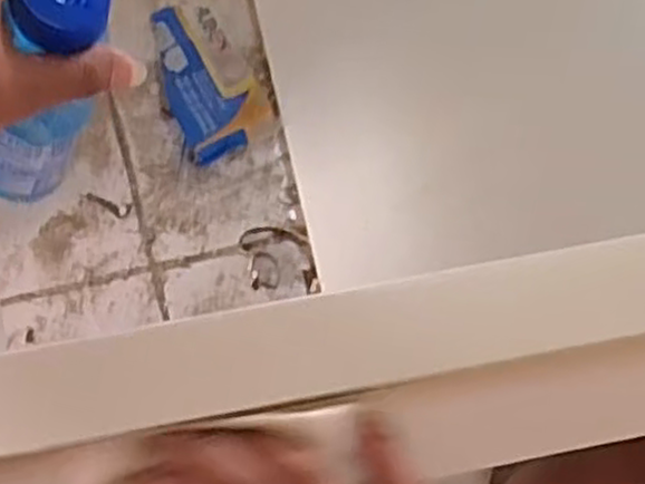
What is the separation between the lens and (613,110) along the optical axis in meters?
0.721

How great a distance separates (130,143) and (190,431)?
51.3 cm

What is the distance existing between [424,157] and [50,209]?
33.8 cm

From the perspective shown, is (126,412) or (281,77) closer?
(126,412)

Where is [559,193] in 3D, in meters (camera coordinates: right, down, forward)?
(0.189, -0.036, 0.719)

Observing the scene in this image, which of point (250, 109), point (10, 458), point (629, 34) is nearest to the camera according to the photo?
point (10, 458)

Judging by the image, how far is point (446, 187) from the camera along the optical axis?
741 mm

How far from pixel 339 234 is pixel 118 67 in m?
0.409

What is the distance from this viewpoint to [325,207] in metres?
0.765

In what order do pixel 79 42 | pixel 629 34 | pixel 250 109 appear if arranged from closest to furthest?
pixel 79 42 → pixel 629 34 → pixel 250 109

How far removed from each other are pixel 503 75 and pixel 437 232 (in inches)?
5.62

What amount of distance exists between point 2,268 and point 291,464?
1.629 ft

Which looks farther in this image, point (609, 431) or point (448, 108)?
point (448, 108)

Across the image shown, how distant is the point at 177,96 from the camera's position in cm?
78.1

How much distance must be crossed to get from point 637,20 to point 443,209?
0.204 metres

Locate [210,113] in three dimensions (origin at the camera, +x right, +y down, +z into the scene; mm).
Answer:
(-106, -118, 778)

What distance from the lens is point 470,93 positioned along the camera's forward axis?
75.1 centimetres

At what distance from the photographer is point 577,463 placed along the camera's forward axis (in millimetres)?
492

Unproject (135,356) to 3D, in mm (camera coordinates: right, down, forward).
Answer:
(-73, 45, 314)

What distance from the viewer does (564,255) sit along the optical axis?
0.392m

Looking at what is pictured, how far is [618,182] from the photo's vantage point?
70.8 cm

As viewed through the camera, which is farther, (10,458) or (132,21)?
(132,21)

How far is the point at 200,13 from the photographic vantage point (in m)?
0.824
